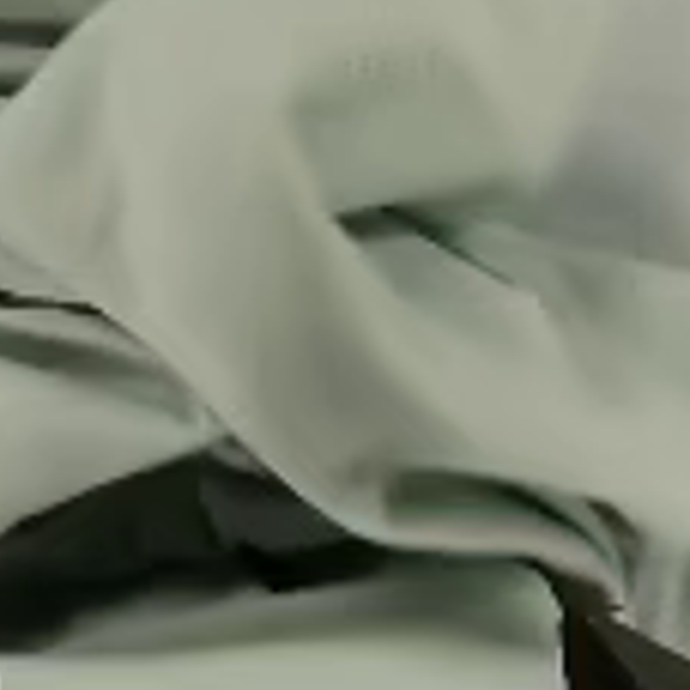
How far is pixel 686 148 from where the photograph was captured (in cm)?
29.6

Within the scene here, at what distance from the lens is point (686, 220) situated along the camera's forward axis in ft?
0.969

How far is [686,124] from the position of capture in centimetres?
29.6

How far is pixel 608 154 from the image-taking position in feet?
0.973
